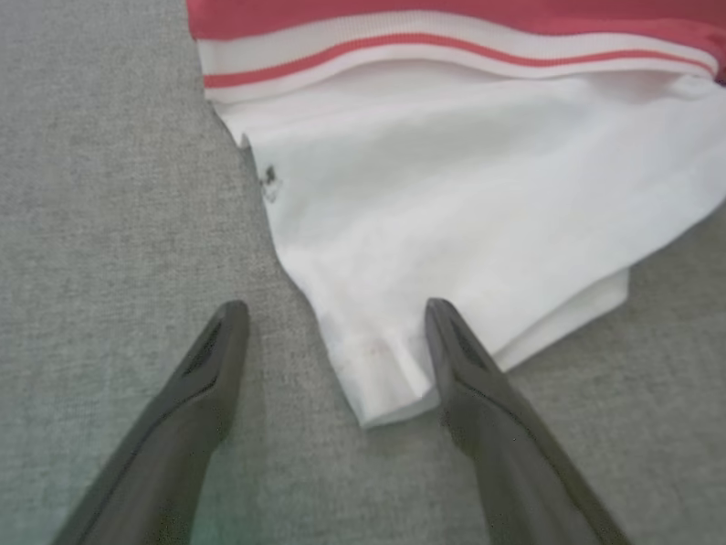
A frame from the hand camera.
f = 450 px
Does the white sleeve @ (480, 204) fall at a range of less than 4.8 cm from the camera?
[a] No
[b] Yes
a
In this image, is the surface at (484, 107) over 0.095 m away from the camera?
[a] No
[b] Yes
b
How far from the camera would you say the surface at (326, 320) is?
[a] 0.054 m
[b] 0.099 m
b
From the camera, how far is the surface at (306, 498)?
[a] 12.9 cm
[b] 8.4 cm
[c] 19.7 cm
b
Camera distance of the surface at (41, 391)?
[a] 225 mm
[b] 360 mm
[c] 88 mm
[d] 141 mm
c
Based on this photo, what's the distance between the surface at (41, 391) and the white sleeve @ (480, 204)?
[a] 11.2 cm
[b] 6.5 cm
a
